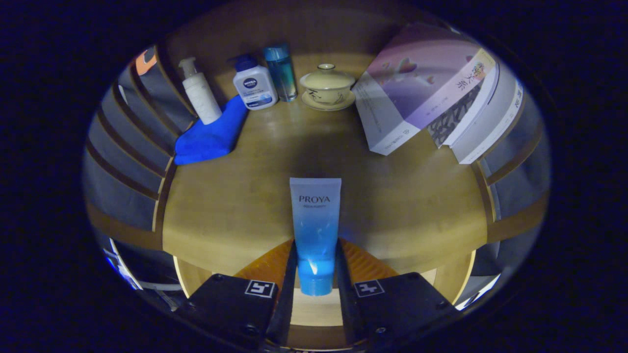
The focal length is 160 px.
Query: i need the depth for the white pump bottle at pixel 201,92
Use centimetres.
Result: 17.3
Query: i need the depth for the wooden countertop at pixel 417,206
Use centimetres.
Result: 15.5
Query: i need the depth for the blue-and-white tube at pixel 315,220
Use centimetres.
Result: 11.6
